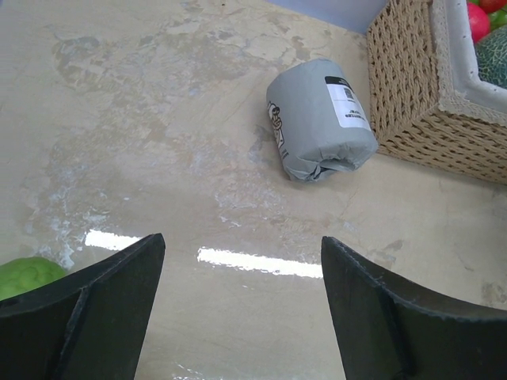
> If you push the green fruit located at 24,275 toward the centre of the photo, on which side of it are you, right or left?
Left
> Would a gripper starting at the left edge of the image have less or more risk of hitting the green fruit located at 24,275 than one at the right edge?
More
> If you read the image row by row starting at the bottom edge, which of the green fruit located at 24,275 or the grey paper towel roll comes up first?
The green fruit
